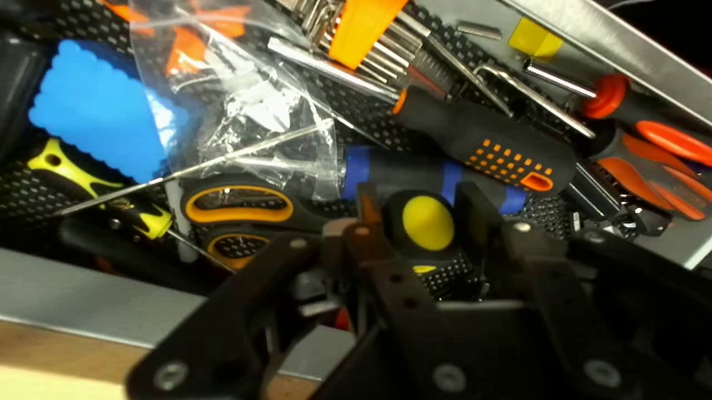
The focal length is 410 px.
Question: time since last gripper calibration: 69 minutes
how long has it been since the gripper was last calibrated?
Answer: it has been 69 minutes since the last calibration.

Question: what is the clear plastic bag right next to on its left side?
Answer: a blue wavy-edged object

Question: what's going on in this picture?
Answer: a black robot gripper is reaching over a metal drawer cluttered with hand tools and other bits.

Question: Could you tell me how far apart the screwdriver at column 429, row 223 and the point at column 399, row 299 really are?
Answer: 7.1 centimetres

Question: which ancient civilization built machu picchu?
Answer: the inca built machu picchu.

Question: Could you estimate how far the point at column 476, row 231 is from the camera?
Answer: 14.2 centimetres

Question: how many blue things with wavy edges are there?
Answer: there is one blue thing with wavy edges.

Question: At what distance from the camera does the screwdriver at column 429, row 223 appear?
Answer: 15.4 centimetres

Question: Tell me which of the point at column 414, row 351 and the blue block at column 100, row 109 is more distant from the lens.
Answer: The blue block at column 100, row 109

